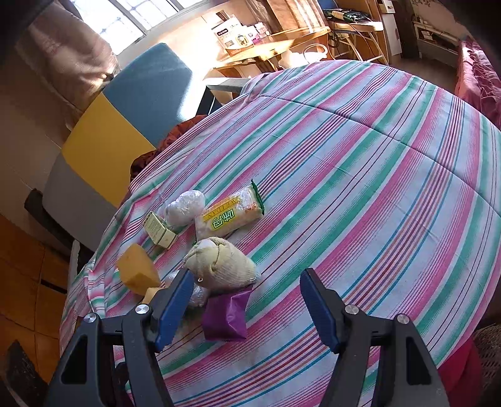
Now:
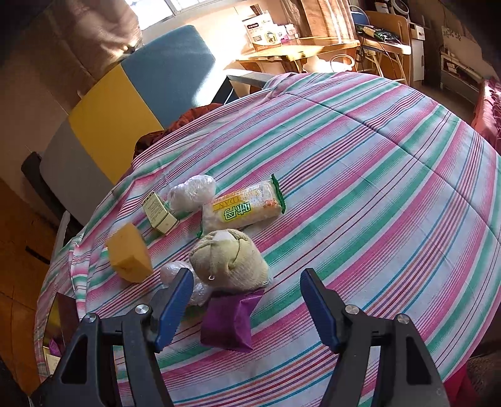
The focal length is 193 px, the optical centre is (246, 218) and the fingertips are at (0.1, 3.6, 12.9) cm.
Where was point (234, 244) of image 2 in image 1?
[214, 249]
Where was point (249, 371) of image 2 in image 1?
[249, 360]
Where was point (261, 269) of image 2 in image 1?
[246, 267]
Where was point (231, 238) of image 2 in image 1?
[212, 245]
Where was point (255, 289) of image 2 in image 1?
[246, 286]
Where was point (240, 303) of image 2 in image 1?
[231, 299]
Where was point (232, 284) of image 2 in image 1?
[220, 283]
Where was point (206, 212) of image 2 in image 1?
[198, 223]
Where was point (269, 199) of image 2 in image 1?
[249, 203]
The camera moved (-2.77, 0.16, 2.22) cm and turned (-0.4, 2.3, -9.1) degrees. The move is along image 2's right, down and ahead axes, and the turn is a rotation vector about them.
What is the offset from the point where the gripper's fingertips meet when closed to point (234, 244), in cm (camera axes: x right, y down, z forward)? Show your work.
Same point in image 1: (214, 249)
Lens distortion: small
Corrected for the turn = (214, 249) rotated by (0.4, -2.3, 9.1) degrees = (202, 242)
Disparity in x = 202 - 234 = -32 px
Pixels from centre = 202 - 246 = -44 px
Depth = (focal length * move right - pixels from centre * move ahead) / disparity = (193 * (-2.77) - (-44) * 2.22) / (-32) = (-534.61 - (-97.68)) / (-32) = -436.93 / (-32) = 13.7 cm
Right of the camera = (x - centre x) * depth / focal length = (234 - 246) * 13.7 / 193 = -0.9 cm
Down from the camera = (y - centre y) * depth / focal length = (244 - 218) * 13.7 / 193 = 1.8 cm
From the fingertips = (right, down, depth) - fingertips = (-0.9, 1.8, 13.7) - (0.1, 3.6, 12.9) = (-1.0, -1.8, 0.8) cm
Between the fingers? maybe
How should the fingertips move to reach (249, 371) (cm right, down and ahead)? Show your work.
Same point in image 1: (249, 360)
Lens distortion: too large to triangulate
Depth by eye: about 13.5 cm
Right of the camera: about 0.2 cm
Down from the camera: about 13.9 cm
From the fingertips = (right, down, depth) - fingertips = (0.2, 13.9, 13.5) - (0.1, 3.6, 12.9) = (0.1, 10.3, 0.6) cm
Between the fingers? no
